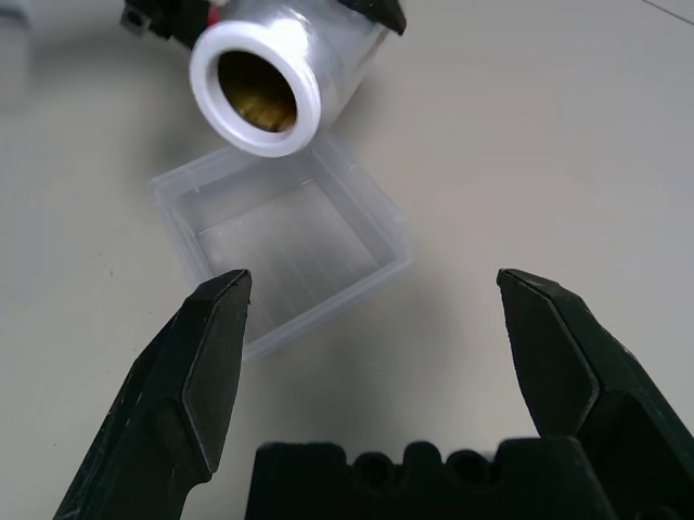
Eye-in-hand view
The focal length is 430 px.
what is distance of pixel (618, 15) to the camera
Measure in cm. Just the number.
34.9

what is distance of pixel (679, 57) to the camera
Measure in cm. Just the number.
31.1

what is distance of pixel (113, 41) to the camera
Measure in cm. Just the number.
39.2

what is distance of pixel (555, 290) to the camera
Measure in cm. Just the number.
9.9

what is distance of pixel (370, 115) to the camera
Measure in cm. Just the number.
30.6

